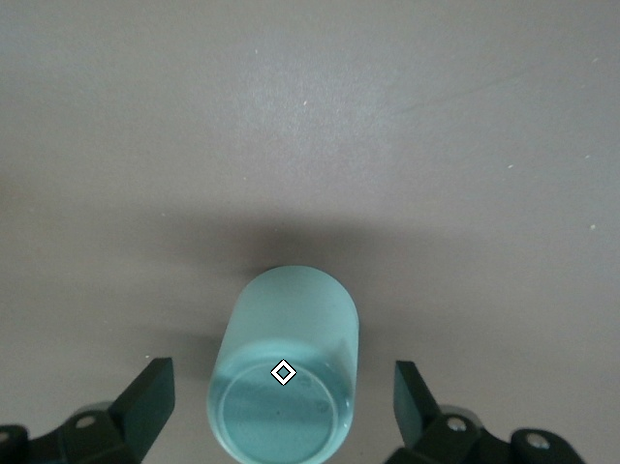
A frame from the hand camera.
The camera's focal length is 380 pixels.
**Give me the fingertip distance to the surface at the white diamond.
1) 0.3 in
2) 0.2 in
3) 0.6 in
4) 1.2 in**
4)

